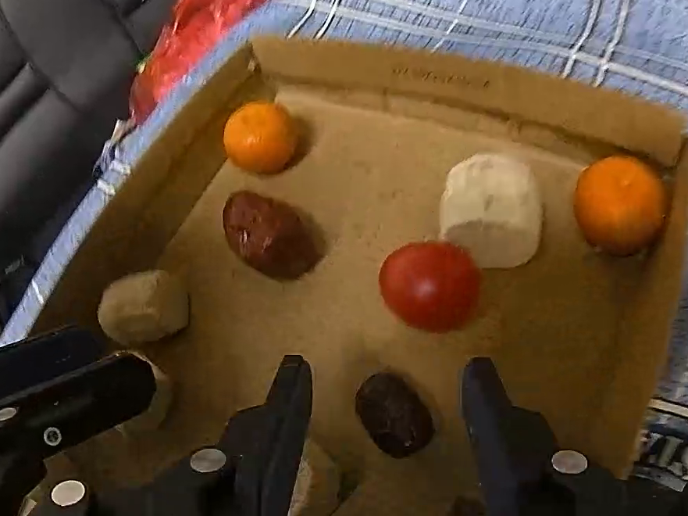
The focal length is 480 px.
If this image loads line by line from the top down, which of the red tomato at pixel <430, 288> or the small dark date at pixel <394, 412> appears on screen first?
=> the red tomato
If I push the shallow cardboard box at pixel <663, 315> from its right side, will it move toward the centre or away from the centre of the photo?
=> toward the centre
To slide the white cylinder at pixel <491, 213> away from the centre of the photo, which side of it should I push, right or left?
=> left
